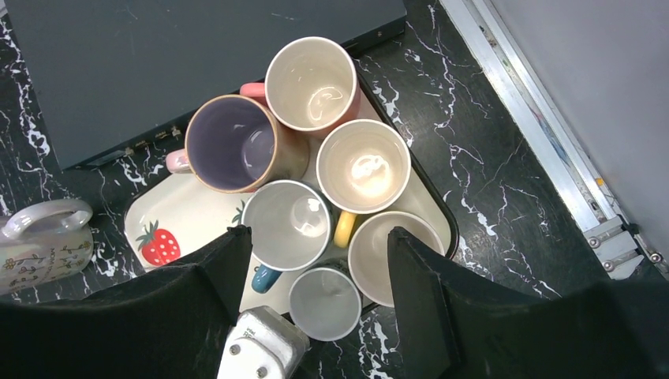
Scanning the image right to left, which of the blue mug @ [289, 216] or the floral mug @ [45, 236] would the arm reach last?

the floral mug

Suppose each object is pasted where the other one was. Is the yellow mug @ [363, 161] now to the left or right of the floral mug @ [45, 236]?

left

